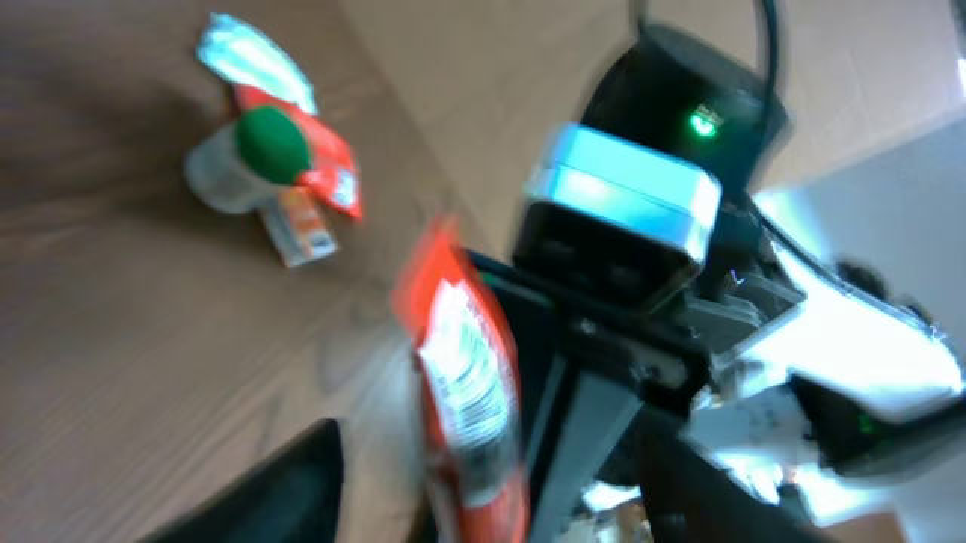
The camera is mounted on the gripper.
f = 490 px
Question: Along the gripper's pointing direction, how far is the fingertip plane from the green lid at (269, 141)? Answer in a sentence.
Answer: Depth-wise, along the approach, the green lid at (269, 141) lies in front of the fingers by 32.9 cm.

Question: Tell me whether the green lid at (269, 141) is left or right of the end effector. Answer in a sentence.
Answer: Relative to the gripper, the green lid at (269, 141) is on the left.

